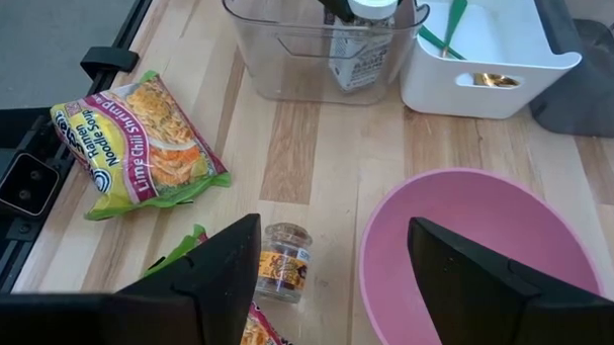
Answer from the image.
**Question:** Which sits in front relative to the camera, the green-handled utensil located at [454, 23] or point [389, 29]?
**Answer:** point [389, 29]

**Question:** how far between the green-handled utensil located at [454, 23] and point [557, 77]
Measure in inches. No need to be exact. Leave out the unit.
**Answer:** 6

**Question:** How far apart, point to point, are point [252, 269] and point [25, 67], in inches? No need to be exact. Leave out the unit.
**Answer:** 74

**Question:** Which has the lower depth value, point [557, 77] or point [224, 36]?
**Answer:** point [557, 77]

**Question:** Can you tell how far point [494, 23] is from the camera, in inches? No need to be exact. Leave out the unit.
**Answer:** 16

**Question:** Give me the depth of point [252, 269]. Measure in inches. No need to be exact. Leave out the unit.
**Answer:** 4

